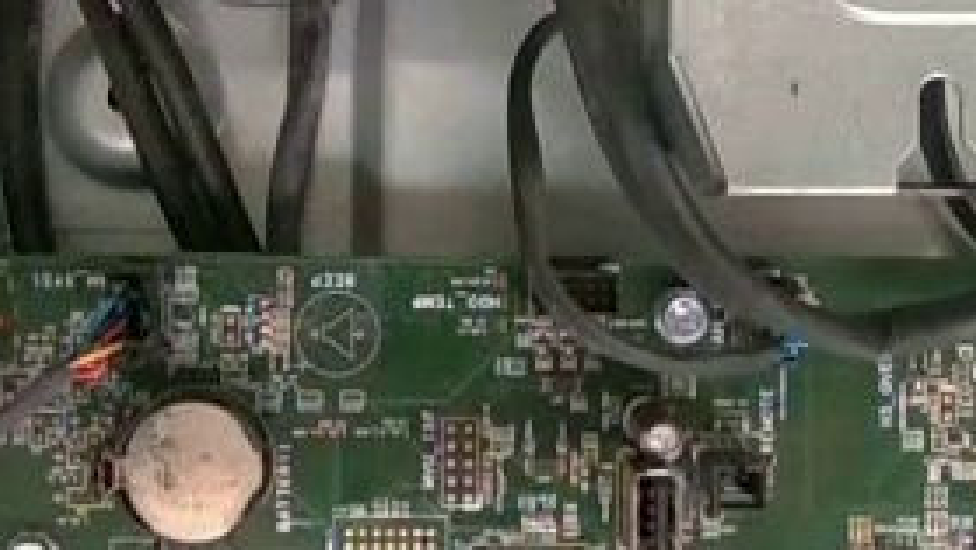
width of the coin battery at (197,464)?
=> Around 0.020 m
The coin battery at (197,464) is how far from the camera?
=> Around 0.196 m
